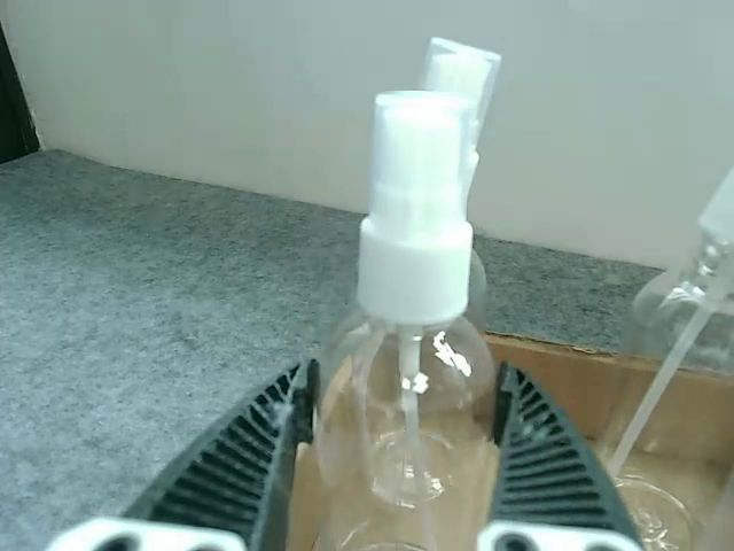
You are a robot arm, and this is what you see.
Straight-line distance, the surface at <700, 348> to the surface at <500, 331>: 144 mm.
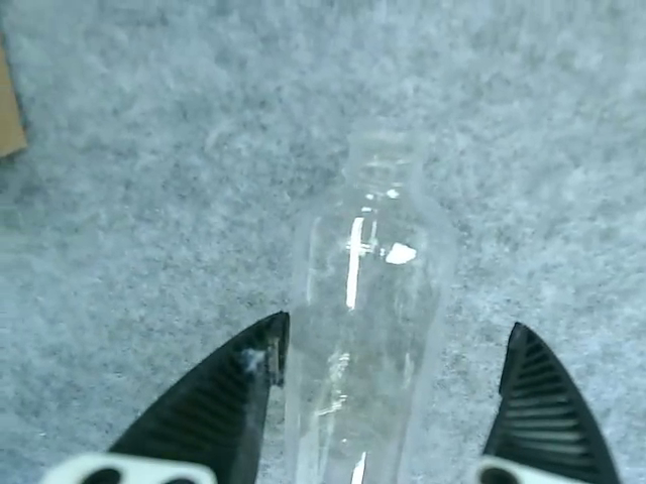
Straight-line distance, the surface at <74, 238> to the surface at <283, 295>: 68 mm.
